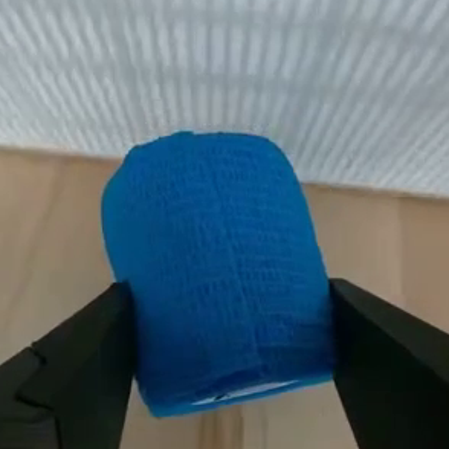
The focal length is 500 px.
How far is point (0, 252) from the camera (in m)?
0.150
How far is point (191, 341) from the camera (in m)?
0.095
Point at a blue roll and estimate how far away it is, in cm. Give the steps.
Pixel: (214, 252)
Edges: (129, 286), (315, 242)
Span in the image = √((315 - 129)² + (286 - 242)²) = 191 px
Actual span ≈ 4.1 cm
Depth = focal length × actual span / span in the image = 500 × 4.1 / 191 = 10.7 cm
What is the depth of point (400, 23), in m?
0.084
